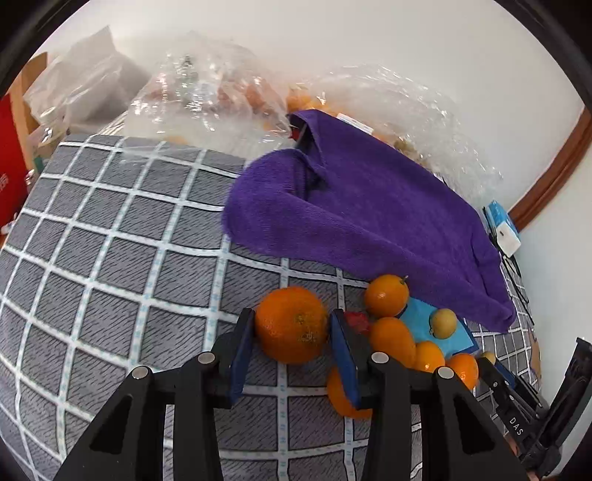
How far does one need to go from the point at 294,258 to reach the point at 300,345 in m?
0.070

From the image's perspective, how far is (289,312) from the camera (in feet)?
0.351

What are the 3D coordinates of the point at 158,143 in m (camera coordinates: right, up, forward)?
(-0.123, 0.105, 0.162)

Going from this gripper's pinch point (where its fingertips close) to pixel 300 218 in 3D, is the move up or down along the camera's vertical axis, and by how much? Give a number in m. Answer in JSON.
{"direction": "up", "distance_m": 0.058}

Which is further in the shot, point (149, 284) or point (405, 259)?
point (405, 259)

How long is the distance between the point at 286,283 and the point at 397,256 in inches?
3.21

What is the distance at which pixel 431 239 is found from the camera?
23.9cm

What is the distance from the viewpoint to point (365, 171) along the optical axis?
0.866 feet

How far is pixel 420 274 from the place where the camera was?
15.9 centimetres

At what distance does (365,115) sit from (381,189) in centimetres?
15.9

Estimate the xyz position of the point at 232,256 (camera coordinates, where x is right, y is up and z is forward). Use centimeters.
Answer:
(-3.8, 0.1, 14.2)

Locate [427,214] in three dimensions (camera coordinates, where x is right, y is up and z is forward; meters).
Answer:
(0.187, 0.060, 0.272)

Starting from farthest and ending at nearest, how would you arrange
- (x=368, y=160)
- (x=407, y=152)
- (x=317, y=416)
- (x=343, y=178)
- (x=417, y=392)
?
(x=407, y=152), (x=368, y=160), (x=343, y=178), (x=317, y=416), (x=417, y=392)

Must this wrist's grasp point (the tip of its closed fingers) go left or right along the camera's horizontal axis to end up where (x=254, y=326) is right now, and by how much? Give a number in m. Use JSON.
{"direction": "left", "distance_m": 0.019}

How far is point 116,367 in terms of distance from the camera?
0.083 metres

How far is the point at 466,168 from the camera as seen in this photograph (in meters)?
0.336

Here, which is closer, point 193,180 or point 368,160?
point 193,180

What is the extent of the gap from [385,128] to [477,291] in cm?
29.5

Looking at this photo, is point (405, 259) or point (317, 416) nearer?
point (317, 416)

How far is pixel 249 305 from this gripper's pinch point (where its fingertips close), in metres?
0.026

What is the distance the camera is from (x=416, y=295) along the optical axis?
0.175 m

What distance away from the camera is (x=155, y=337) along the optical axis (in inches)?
4.01

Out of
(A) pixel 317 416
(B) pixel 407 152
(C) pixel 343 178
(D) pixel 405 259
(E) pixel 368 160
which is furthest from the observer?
(B) pixel 407 152

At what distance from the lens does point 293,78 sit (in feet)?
1.024

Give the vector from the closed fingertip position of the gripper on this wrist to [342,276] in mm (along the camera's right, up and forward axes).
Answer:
(38, 21, 37)

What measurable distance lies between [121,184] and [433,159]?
43.0cm
